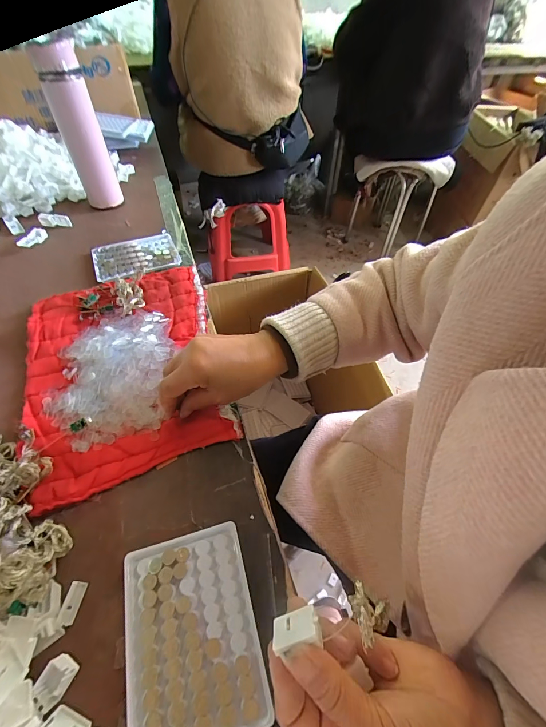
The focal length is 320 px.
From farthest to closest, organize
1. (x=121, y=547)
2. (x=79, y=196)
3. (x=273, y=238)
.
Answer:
(x=273, y=238) → (x=79, y=196) → (x=121, y=547)

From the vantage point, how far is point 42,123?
0.80m

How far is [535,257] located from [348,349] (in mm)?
191

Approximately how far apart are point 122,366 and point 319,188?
2.08 metres

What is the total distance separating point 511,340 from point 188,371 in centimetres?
23.7

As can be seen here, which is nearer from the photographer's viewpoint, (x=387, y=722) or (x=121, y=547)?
(x=387, y=722)

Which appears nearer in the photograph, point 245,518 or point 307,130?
point 245,518

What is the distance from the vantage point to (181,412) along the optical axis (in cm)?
34.8

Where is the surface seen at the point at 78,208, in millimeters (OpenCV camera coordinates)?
(-382, -304, 633)

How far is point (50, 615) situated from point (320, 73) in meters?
1.96

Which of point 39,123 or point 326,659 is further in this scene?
point 39,123

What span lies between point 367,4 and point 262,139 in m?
0.71

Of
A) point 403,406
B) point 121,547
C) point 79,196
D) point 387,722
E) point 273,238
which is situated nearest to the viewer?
point 387,722

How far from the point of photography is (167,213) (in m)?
0.62

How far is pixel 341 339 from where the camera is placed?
33.7 cm

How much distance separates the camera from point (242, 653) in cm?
23.7

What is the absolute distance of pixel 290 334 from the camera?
0.31 m

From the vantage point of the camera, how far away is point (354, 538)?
1.179 feet

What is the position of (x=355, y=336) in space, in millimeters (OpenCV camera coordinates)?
(87, -29, 340)

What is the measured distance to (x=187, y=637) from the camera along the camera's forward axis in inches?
9.51

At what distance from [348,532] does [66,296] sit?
19.04 inches

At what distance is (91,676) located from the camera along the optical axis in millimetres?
230

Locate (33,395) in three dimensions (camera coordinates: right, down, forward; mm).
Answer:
(-271, 36, 365)
